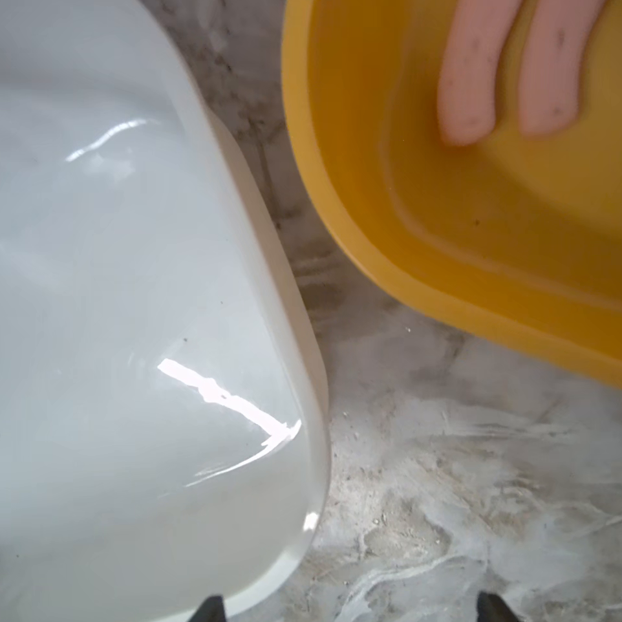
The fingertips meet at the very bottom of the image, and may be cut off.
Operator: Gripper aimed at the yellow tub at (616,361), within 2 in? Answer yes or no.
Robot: No.
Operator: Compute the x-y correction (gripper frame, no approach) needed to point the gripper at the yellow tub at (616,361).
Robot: Right: 2.2 in and up: 1.9 in.
